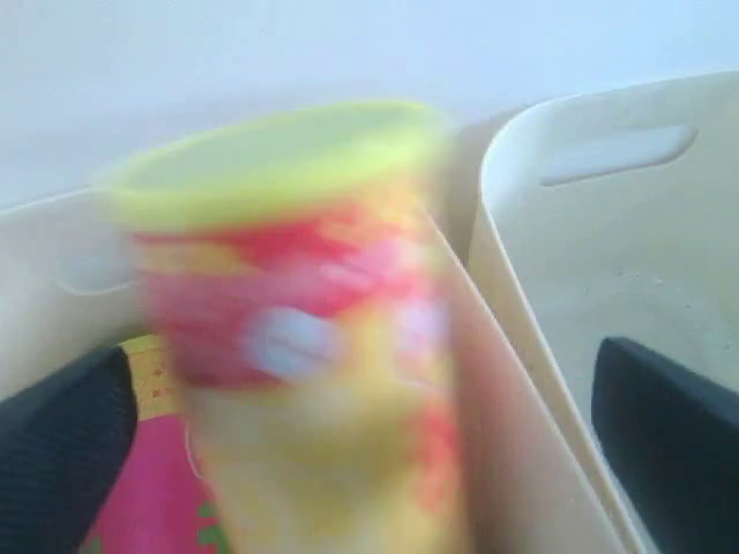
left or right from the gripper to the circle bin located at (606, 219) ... right
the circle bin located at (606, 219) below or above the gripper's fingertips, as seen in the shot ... above
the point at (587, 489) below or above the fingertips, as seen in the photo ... below
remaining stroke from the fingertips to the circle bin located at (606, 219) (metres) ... 0.179
